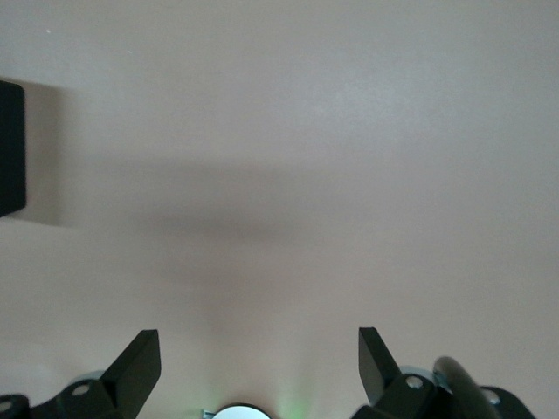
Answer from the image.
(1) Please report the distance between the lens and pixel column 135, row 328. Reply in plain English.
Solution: That's 67.6 cm.
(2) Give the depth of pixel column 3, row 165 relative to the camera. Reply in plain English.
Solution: Around 55.1 cm.
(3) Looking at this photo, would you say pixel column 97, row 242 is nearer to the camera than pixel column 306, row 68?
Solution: no
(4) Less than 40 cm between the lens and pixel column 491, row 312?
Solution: no
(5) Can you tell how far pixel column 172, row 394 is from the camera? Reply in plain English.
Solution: Depth: 70.8 cm.
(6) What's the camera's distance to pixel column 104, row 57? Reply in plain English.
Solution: Around 55.8 cm.
